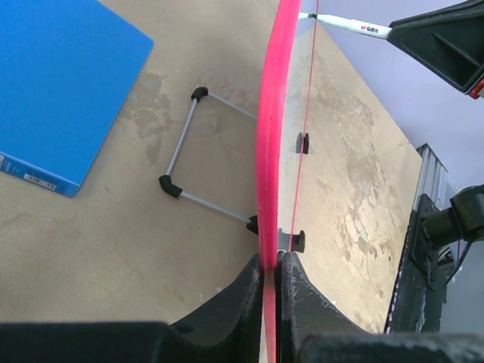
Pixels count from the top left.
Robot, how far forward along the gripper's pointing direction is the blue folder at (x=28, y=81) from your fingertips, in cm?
17.3 centimetres.
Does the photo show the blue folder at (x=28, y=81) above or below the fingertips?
Above.
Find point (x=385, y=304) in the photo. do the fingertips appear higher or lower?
Higher.
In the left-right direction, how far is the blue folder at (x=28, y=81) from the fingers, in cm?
20.2 centimetres to the left.
